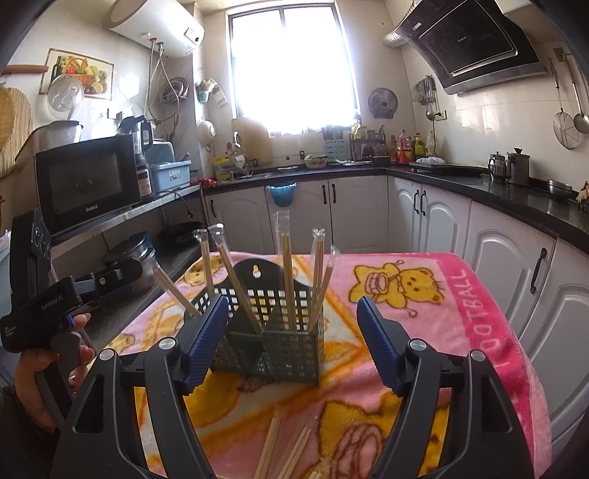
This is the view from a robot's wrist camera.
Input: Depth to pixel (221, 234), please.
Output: approx. 294 mm
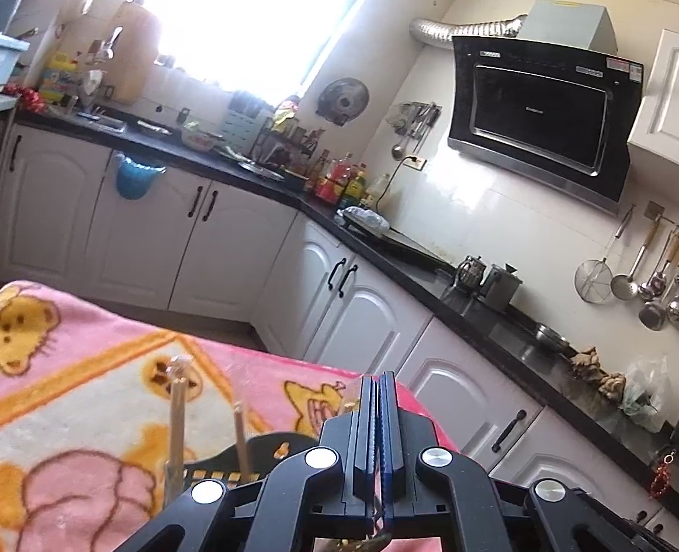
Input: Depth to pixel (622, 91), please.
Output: approx. 804 mm
